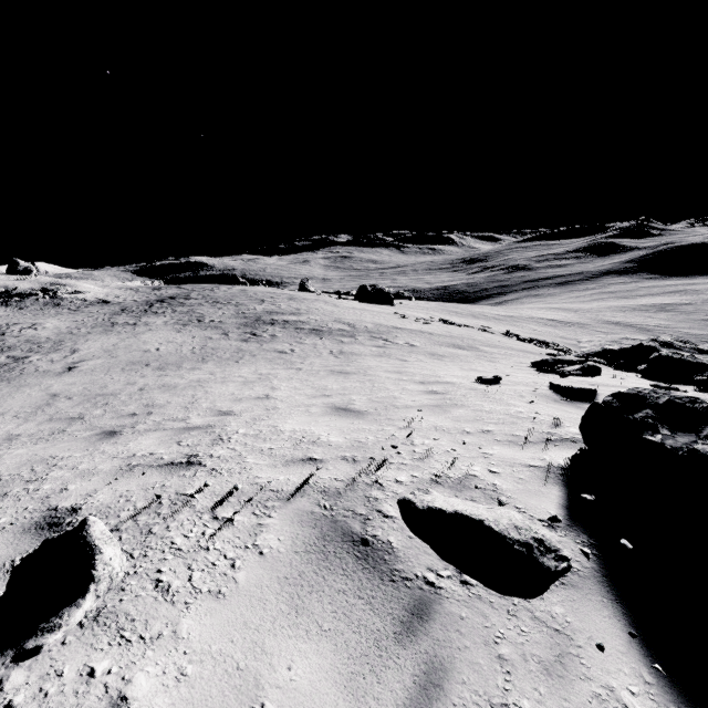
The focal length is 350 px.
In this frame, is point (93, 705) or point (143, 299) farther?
point (143, 299)

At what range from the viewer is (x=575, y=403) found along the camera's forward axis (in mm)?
6637

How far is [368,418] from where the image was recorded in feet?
18.4

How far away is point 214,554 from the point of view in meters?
2.10

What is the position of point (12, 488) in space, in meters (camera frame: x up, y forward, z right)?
(-1.39, 3.66, -3.53)

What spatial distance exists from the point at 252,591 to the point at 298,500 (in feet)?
2.75

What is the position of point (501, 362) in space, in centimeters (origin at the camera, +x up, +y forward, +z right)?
(-32, 1372, 572)

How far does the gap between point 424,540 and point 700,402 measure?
2631 millimetres

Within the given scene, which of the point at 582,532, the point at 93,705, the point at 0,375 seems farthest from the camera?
the point at 0,375

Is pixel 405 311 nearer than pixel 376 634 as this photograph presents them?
No

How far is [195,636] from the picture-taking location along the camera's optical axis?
157cm

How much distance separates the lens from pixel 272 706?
52.6 inches

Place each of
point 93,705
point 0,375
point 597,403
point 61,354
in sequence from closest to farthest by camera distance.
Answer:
point 93,705
point 597,403
point 0,375
point 61,354

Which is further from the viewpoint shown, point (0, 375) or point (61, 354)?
point (61, 354)

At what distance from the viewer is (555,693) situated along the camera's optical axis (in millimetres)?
1413

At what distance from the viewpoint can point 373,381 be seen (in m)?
8.81

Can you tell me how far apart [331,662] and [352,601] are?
312 millimetres

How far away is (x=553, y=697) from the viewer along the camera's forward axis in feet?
4.59

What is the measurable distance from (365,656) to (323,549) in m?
0.69

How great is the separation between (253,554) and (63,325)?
3559cm

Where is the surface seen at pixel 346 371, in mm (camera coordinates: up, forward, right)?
(-515, 10625, -216)

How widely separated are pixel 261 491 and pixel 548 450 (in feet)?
9.32

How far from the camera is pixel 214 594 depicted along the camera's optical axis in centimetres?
181
